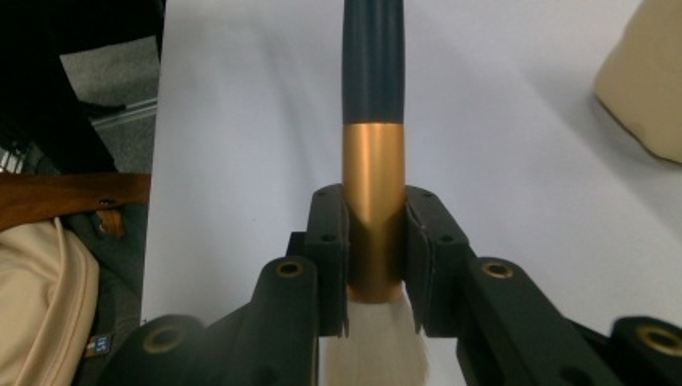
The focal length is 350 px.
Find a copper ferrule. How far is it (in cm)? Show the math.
Position in the image: (372, 140)
Endpoints: (373, 124), (373, 301)
Size in pixels = 301 - 124 = 177 px
True size: about 4.1 cm
Distance = focal length * true size / size in pixels = 350 * 4.1 / 177 = 8.1 cm
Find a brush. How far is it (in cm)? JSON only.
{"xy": [372, 29], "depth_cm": 7.3}
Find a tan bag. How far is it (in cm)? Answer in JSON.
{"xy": [49, 264], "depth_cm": 25.5}
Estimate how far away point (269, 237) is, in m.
0.199
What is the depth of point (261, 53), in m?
0.297
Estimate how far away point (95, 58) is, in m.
1.488
